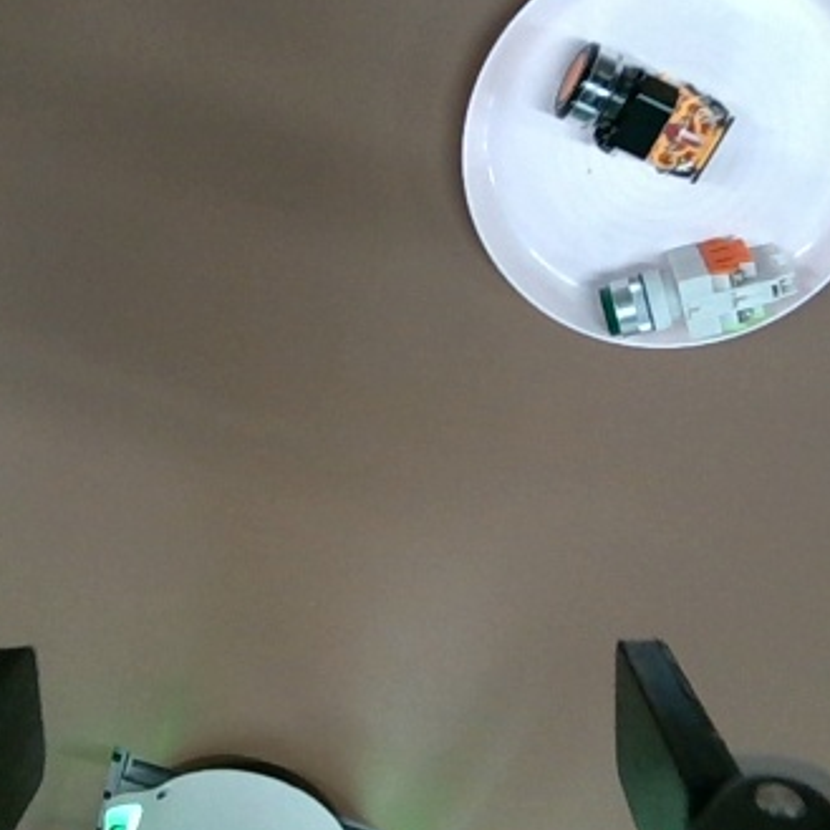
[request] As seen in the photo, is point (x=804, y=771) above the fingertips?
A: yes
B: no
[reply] B
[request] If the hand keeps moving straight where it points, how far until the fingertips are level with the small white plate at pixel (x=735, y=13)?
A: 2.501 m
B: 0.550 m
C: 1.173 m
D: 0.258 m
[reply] D
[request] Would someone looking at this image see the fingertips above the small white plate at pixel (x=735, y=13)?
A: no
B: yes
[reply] A
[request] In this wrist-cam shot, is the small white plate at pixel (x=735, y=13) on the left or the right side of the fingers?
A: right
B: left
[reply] A
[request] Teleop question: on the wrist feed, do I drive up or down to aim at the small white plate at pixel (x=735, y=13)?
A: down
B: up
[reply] B
